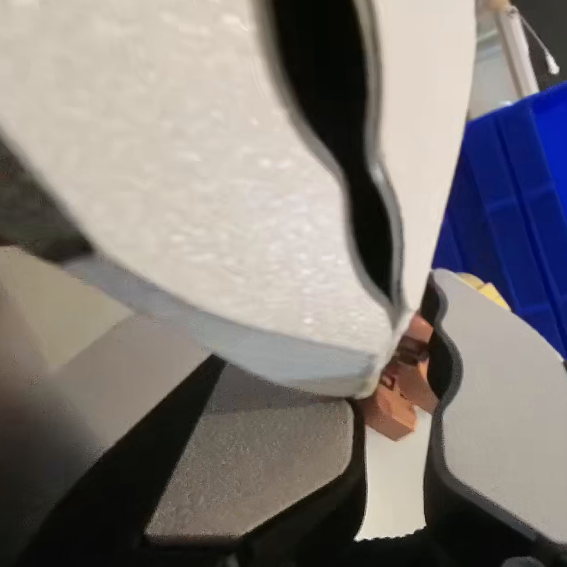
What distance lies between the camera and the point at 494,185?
0.316 m

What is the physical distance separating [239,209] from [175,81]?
0.039 feet

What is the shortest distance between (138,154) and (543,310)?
1.034 feet

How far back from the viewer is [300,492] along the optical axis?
0.069 m

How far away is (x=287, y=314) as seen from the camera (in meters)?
0.057

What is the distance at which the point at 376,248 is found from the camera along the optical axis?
0.068 m

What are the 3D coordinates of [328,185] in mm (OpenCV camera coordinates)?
(5, -11, 54)

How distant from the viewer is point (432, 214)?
0.226 ft

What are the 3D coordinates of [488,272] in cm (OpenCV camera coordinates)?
(14.7, -0.8, 32.2)

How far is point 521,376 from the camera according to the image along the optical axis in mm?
82

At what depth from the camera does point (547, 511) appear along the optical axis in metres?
0.059

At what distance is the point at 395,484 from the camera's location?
23.9 centimetres

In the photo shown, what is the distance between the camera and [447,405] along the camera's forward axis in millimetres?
79

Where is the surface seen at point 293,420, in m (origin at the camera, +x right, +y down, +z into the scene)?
(0.002, 0.023, 0.081)
